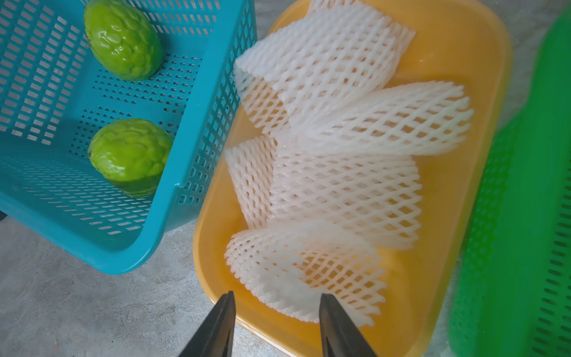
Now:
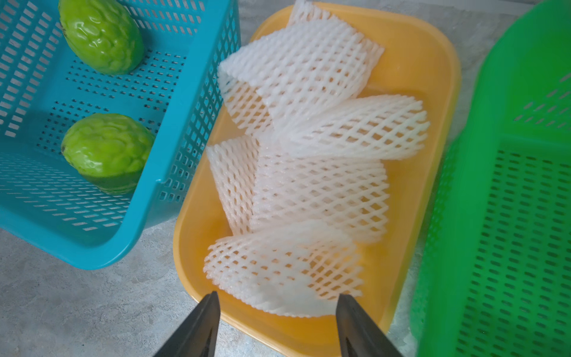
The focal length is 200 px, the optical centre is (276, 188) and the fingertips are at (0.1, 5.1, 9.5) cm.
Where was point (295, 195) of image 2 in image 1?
[313, 196]
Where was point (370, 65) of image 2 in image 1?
[399, 51]
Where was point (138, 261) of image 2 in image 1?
[161, 262]
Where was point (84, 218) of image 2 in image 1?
[109, 222]
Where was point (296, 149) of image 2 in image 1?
[315, 146]
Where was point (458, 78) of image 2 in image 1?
[508, 58]
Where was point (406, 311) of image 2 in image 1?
[443, 324]
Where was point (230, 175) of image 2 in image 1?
[249, 177]
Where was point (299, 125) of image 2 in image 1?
[318, 120]
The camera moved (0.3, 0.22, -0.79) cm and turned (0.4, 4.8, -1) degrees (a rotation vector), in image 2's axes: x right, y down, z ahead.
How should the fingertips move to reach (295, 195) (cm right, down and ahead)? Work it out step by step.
Match in image 1: (313, 196)
Lens distortion: small
Corrected for the turn = (313, 196) rotated by (-0.4, -4.8, 1) degrees = (296, 198)
Parallax in y = 198 - 195 = 3 px, too small to triangulate
Depth ≈ 15.6 cm
Right of the camera = (x - centre x) × depth / focal length = (295 - 276) × 15.6 / 200 = 1.5 cm
Down from the camera = (y - centre y) × depth / focal length = (195 - 188) × 15.6 / 200 = 0.5 cm
From the fingertips = (right, down, depth) - fingertips = (1.5, 0.5, 15.6) - (0.1, 5.1, 9.5) = (1.4, -4.6, 6.1) cm
Between the fingers? no
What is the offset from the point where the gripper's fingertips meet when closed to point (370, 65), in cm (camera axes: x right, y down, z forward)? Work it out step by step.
Match in image 1: (399, 51)
Lens distortion: small
Corrected for the turn = (399, 51) rotated by (-0.4, -4.8, 1) degrees = (379, 61)
Parallax in x = 379 - 370 = 9 px, too small to triangulate
Depth ≈ 17.0 cm
Right of the camera ≈ 8.0 cm
Down from the camera ≈ -9.8 cm
From the fingertips = (right, down, depth) - fingertips = (8.0, -9.8, 17.0) - (0.1, 5.1, 9.5) = (7.9, -14.9, 7.5) cm
Between the fingers? no
